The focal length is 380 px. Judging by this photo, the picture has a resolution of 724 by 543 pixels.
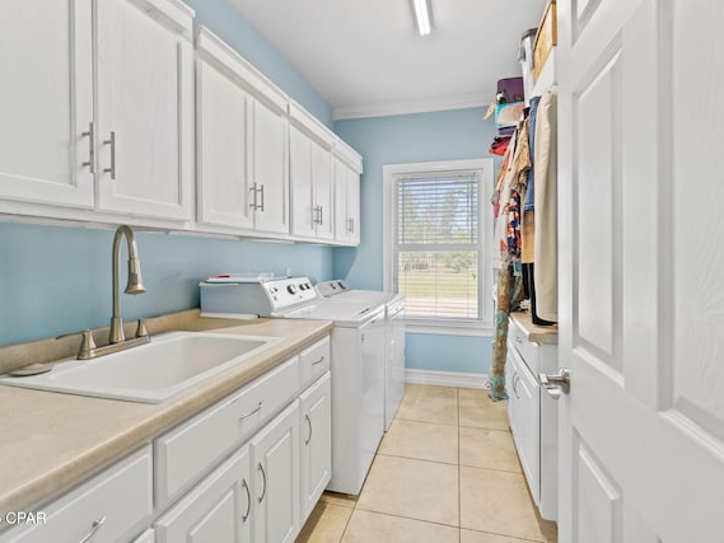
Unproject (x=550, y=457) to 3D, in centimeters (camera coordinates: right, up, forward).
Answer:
(81, -79, 162)

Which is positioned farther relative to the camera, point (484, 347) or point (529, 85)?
point (484, 347)

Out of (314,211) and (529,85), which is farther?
(314,211)

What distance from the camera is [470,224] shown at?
3579 mm

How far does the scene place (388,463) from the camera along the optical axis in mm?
2272

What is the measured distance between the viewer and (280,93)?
2097 mm

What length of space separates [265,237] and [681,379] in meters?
1.84

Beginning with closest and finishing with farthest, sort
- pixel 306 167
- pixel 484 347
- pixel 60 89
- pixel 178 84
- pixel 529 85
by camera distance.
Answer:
pixel 60 89 < pixel 178 84 < pixel 529 85 < pixel 306 167 < pixel 484 347

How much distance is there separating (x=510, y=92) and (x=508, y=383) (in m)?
1.94

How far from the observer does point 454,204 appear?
363cm

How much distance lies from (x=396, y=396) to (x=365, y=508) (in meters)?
1.11

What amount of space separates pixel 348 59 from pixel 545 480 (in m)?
2.90

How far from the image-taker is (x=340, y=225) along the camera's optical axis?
3107 millimetres

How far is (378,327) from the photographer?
7.79 feet

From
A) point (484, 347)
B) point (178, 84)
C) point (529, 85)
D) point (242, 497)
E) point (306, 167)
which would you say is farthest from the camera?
point (484, 347)

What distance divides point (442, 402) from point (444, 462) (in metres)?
0.94

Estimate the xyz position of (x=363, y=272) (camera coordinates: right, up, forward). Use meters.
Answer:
(0.01, -0.01, 3.81)

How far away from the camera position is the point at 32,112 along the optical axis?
90 centimetres

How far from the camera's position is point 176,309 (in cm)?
186

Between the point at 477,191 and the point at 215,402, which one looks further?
the point at 477,191

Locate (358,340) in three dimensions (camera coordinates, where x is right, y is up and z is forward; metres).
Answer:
(-0.02, -0.35, 1.93)

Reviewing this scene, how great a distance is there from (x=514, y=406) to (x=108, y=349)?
2096 mm

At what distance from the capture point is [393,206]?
12.3 ft
